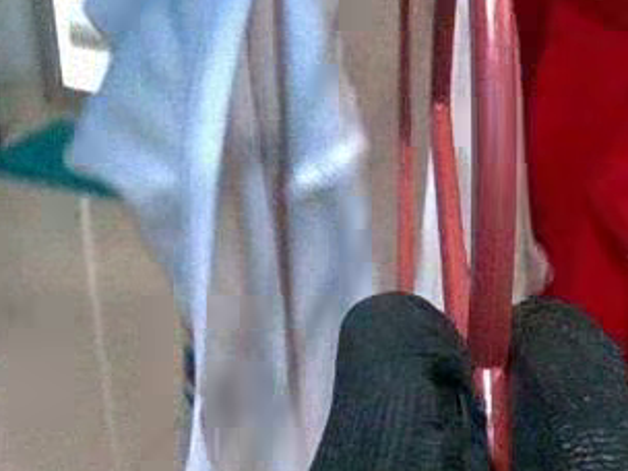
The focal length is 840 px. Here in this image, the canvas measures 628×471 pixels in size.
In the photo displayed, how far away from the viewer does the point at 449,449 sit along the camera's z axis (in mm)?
65

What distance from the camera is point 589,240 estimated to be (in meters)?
0.781

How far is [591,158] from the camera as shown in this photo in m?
0.765

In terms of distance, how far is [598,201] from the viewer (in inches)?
29.59

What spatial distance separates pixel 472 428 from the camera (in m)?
0.068

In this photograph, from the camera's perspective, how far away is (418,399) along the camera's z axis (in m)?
0.071

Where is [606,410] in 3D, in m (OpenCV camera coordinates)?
(0.025, 0.015, 0.068)

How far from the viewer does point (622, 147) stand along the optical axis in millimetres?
728

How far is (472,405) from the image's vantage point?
0.072m

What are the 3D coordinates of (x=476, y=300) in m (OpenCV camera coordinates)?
(0.016, 0.006, 0.079)

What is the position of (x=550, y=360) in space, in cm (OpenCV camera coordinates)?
(2.2, 1.2, 7.5)

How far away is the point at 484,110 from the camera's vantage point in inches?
3.14
